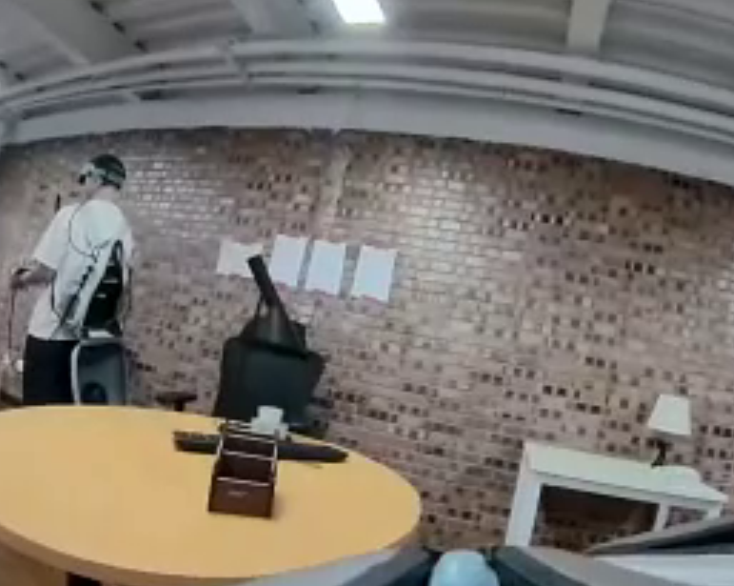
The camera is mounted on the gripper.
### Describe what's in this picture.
A room with a brick wall, a yellow table holding a dark compartmented organizer, a person in a white shirt standing at the left, and a white table with a lamp at the right.

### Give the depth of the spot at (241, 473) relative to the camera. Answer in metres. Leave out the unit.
0.72

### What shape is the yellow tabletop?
rounded, like an oval

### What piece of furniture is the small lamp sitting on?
a white table

